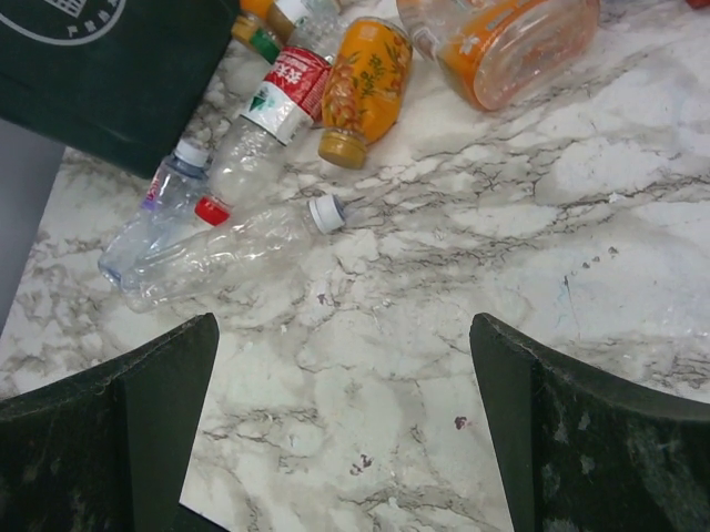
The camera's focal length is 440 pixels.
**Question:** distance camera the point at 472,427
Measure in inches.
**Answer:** 11.7in

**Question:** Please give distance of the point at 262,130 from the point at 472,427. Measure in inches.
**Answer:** 11.9in

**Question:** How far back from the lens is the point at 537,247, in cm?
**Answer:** 30.8cm

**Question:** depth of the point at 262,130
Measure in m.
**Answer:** 0.391m

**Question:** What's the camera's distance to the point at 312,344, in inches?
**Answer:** 14.7in

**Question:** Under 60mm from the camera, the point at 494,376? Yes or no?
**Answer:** no

